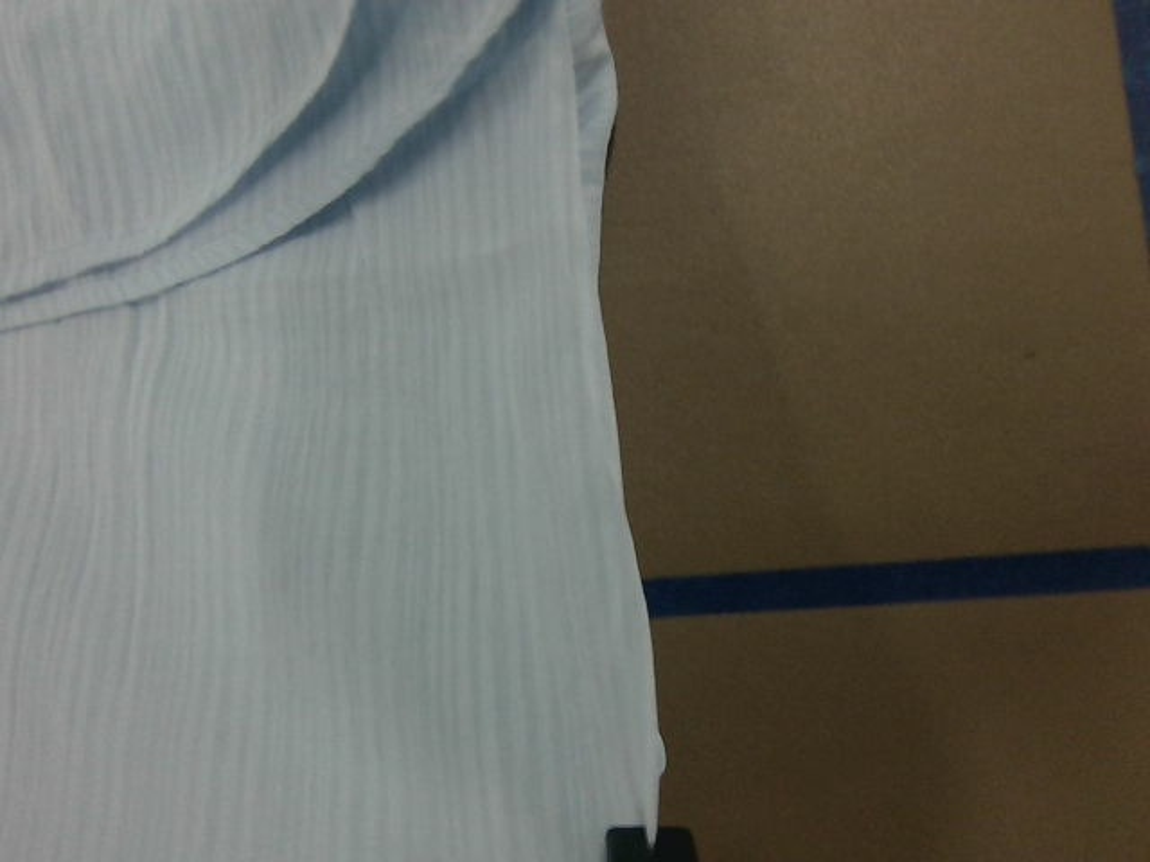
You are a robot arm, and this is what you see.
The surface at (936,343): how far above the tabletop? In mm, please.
0 mm
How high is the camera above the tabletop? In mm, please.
210 mm
